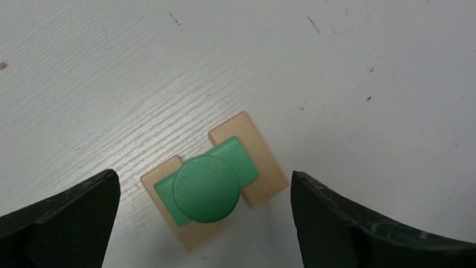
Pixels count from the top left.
Question: Would the tool's pointing direction hit within 43 mm of the green round-topped block at x=206, y=184?
a) Yes
b) No
Answer: a

Question: Along the gripper's pointing direction, how far is the fingertip plane from the green round-topped block at x=206, y=184?
Answer: 16 mm

Question: Gripper needs to go left or right to reach the tan block at x=271, y=182?
a) right
b) left
Answer: a

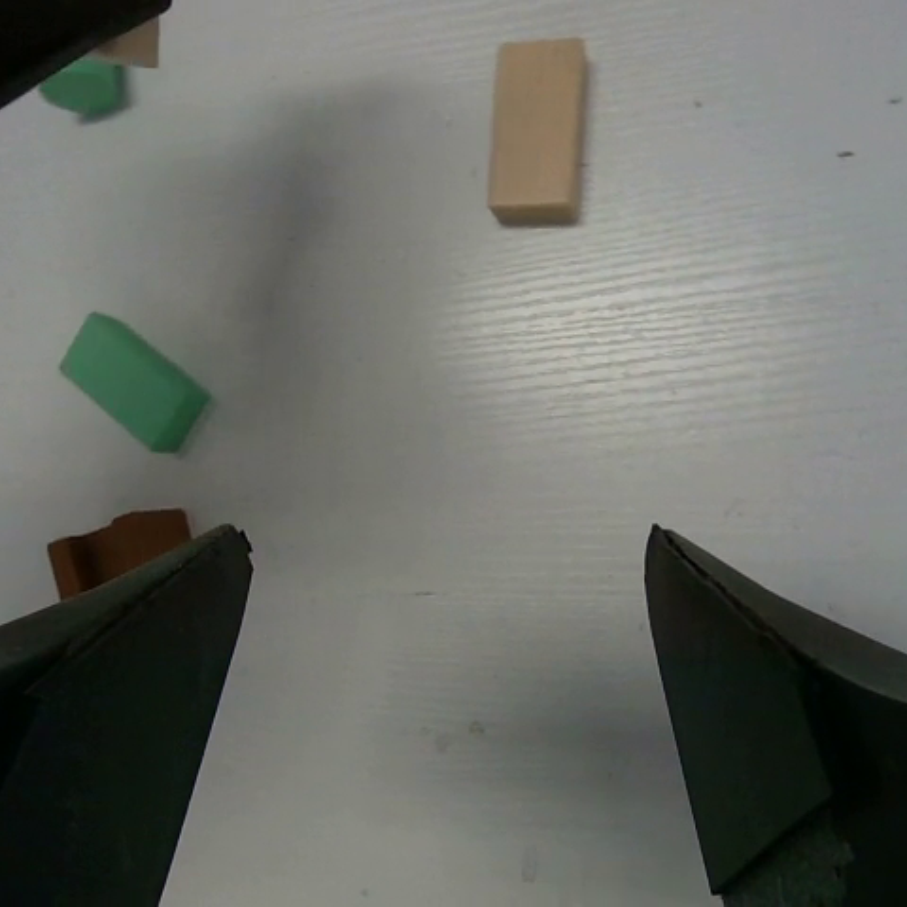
Question: Along the gripper's pointing direction, how far is the fingertip plane from the pale tan block at x=138, y=48?
a) 143 mm
b) 71 mm
Answer: a

Question: Gripper needs to go left or right to reach the pale tan block at x=138, y=48?
a) right
b) left
Answer: b

